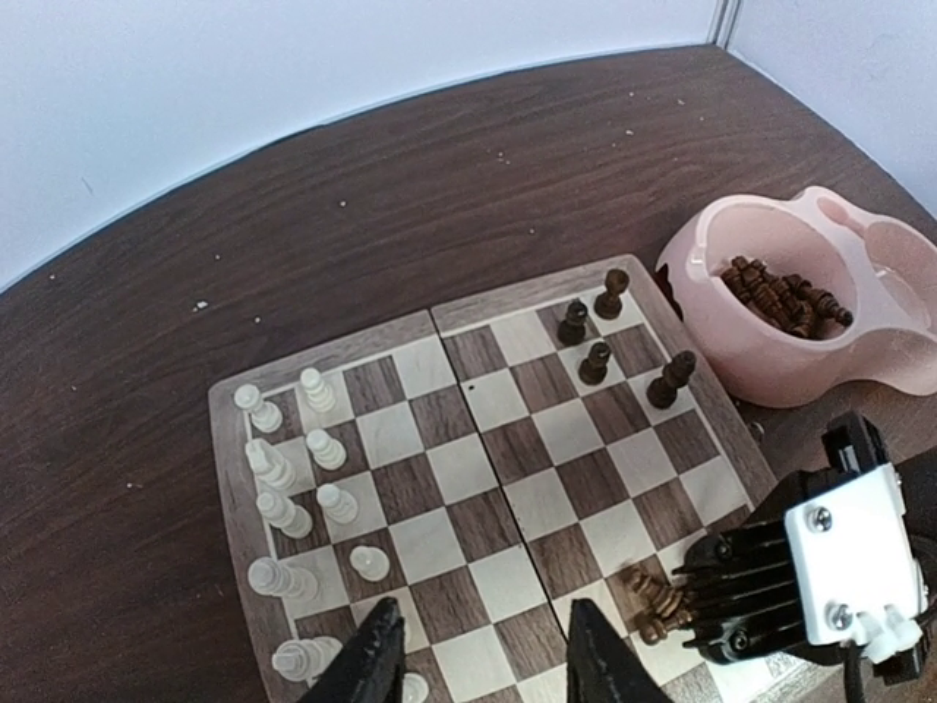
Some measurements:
the dark pawn seen at 593,369 from gripper fingertips ... 183 mm
the pink double bowl seen at 860,255 horizontal side vs hand ... right
the board seen at 516,486 lateral offset from the gripper axis ... right by 15 mm
in-hand camera vertical offset from the gripper axis to the pink double bowl seen at 860,255 ... up by 43 mm
